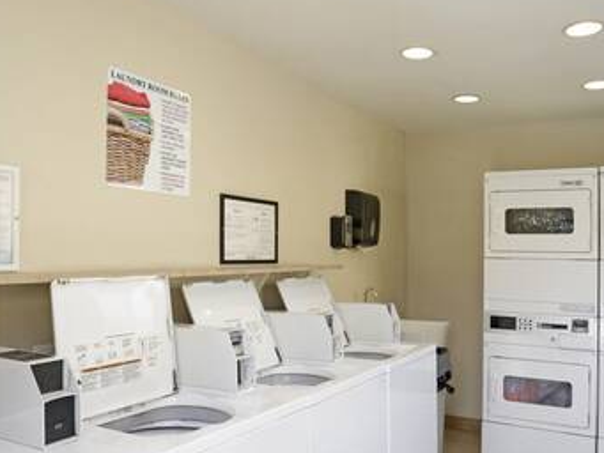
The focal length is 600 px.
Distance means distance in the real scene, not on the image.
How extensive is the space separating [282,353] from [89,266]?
101cm

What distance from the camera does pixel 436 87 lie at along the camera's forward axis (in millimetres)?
3632

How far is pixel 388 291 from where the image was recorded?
4.56 metres

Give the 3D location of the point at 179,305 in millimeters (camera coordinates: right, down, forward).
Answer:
(-526, 345, 2608)

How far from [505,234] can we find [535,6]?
5.59ft

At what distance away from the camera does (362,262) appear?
4.15m

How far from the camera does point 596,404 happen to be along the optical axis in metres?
3.49

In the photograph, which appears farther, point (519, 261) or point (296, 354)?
point (519, 261)

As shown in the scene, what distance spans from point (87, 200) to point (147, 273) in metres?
0.33

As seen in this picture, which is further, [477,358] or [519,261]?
[477,358]

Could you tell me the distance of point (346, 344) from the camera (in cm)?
322

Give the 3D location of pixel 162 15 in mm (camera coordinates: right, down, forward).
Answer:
(-562, -854, 2512)

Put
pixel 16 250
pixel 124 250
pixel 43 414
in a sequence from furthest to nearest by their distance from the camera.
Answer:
pixel 124 250 > pixel 16 250 > pixel 43 414

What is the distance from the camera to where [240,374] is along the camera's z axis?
2.08 m

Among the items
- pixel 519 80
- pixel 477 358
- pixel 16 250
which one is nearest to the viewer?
pixel 16 250

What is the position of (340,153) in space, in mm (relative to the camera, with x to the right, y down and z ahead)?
(261, -476, 3938)

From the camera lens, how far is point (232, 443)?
5.55 ft

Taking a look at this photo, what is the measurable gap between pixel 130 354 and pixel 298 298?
48.5 inches

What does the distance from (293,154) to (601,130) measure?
2.45 metres

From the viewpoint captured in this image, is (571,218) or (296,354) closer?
(296,354)

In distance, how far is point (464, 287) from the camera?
4.72 metres

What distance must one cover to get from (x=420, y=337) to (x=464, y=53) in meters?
1.82

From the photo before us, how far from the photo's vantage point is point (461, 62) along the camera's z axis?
3172mm
